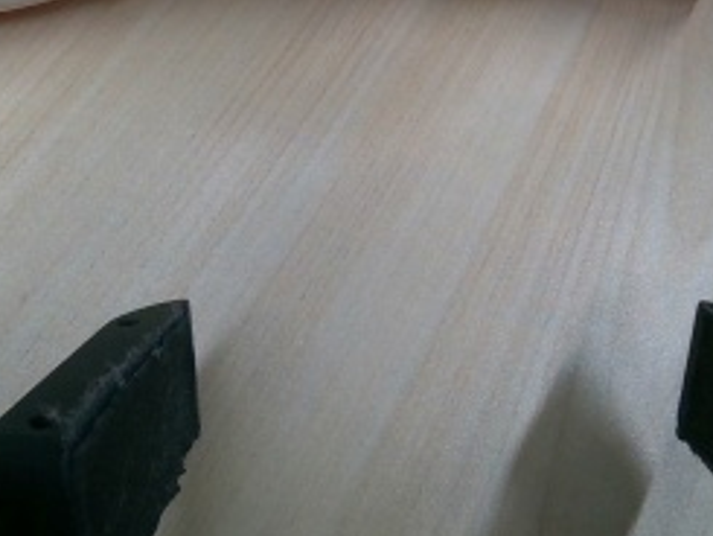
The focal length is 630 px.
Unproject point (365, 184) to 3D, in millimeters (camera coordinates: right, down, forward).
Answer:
(2, -16, 122)

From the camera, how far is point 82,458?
6.3cm

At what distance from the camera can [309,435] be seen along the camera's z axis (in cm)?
10.4

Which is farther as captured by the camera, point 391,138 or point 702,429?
point 391,138

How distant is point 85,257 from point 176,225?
0.016 m

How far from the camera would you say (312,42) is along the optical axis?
0.440 feet

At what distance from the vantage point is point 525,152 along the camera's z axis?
128mm

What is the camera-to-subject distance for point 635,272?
0.393 feet

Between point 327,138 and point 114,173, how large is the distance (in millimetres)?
40

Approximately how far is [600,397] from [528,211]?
0.124 feet

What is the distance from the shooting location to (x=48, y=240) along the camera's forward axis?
11.4 cm

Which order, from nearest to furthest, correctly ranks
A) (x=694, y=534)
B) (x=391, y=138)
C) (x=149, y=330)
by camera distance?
(x=149, y=330) → (x=694, y=534) → (x=391, y=138)

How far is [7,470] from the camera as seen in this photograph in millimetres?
61

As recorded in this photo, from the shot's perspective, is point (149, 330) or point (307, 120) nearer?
point (149, 330)

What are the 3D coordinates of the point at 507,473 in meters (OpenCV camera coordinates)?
(0.026, 0.035, 0.104)

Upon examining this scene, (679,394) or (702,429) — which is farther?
(679,394)

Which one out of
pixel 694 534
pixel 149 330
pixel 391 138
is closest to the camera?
pixel 149 330

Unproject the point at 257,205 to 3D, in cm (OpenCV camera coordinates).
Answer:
(-1.8, -1.2, 11.9)

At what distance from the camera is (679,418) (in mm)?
106

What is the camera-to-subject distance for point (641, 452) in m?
0.107

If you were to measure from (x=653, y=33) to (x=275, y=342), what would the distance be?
0.110m

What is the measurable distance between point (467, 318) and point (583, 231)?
30mm

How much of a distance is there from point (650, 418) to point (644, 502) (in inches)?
0.58
